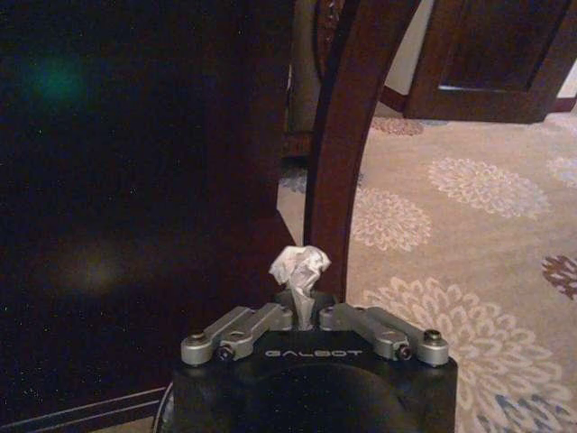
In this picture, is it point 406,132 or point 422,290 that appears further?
point 406,132

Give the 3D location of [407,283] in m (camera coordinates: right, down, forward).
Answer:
(0.304, 0.160, 0.872)

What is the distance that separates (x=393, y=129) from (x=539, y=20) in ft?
3.047

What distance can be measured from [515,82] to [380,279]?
1698 mm

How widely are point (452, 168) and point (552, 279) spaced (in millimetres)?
592

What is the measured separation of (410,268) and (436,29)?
51.71 inches

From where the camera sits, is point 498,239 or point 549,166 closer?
point 498,239

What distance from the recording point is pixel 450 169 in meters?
1.394

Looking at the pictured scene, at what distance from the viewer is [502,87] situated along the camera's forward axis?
1883 millimetres

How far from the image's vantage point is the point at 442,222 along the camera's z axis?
109.2 centimetres

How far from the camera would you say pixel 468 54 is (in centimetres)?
172.8

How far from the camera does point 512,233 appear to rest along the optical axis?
109.0 centimetres

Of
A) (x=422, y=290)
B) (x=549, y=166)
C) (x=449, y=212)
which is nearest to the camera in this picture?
(x=422, y=290)

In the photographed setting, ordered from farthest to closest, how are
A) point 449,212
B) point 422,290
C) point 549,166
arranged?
point 549,166
point 449,212
point 422,290

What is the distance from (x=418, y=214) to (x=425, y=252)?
7.15 inches

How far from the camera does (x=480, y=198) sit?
4.050 feet

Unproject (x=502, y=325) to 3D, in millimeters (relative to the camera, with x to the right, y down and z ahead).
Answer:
(499, 243, 800)

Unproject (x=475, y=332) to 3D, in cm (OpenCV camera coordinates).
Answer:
(42.4, 25.2, 77.6)

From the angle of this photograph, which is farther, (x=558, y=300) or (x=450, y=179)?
(x=450, y=179)

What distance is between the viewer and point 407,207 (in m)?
1.138

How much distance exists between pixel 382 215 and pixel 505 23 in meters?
1.348

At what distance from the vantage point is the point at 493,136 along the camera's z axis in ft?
5.703

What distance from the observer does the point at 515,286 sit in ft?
2.963
